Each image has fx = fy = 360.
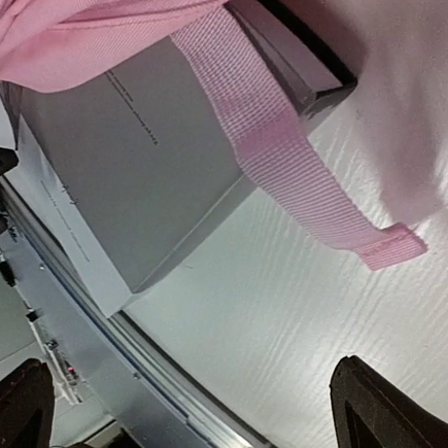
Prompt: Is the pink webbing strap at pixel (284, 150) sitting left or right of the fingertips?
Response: Right.

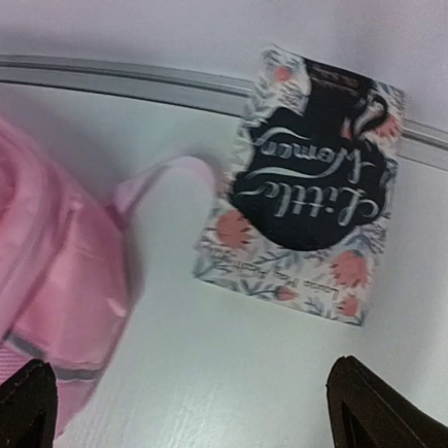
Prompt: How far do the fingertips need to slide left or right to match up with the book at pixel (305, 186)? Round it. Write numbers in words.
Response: Right eight centimetres.

